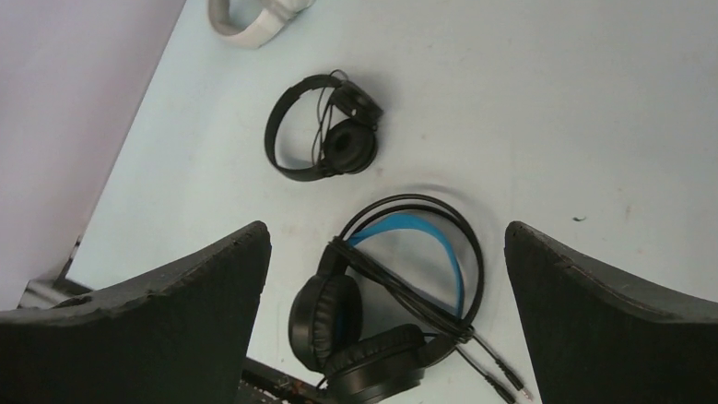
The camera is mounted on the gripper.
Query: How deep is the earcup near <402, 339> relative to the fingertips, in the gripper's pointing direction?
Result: 1.6 inches.
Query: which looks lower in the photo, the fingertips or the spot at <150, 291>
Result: The spot at <150, 291>.
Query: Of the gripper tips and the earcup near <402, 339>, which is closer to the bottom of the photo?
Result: The earcup near <402, 339>.
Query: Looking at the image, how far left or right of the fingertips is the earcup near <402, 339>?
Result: Right: 0.6 inches.
